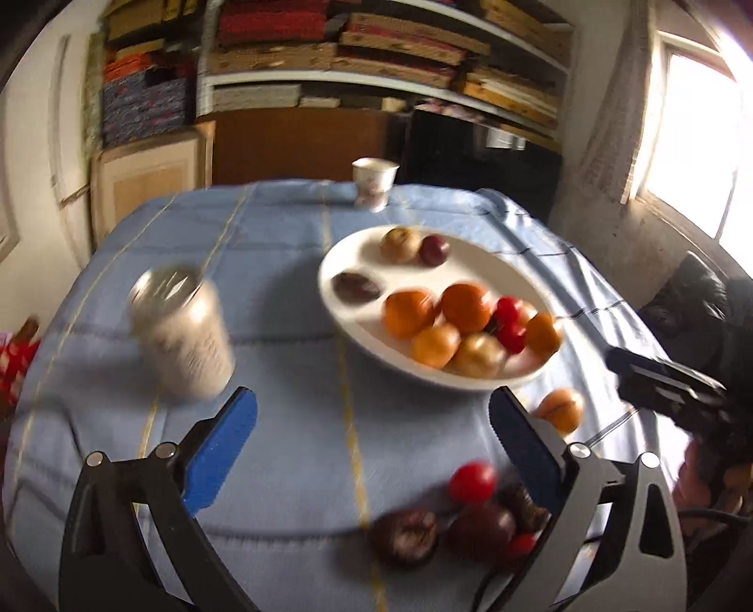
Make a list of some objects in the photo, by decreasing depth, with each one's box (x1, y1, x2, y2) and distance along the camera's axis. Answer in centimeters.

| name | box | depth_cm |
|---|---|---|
| white paper cup | [352, 158, 399, 212] | 45.1 |
| dark purple fruit | [418, 235, 449, 267] | 34.6 |
| white oval plate | [318, 225, 550, 391] | 33.3 |
| dark purple fruit | [332, 272, 383, 304] | 26.8 |
| red cherry tomato | [494, 296, 521, 326] | 25.0 |
| red cherry tomato | [496, 323, 526, 354] | 24.3 |
| small orange fruit | [382, 289, 437, 339] | 23.1 |
| small orange fruit | [440, 283, 494, 335] | 22.5 |
| small orange fruit | [526, 313, 562, 359] | 21.5 |
| small orange fruit | [412, 322, 461, 369] | 20.9 |
| small orange fruit | [532, 388, 584, 436] | 19.1 |
| red cherry tomato | [448, 461, 497, 504] | 14.9 |
| silver beverage can | [129, 266, 235, 399] | 14.0 |
| dark purple fruit | [498, 483, 549, 532] | 12.9 |
| dark purple fruit | [368, 509, 439, 568] | 12.4 |
| dark purple fruit | [446, 504, 516, 566] | 11.6 |

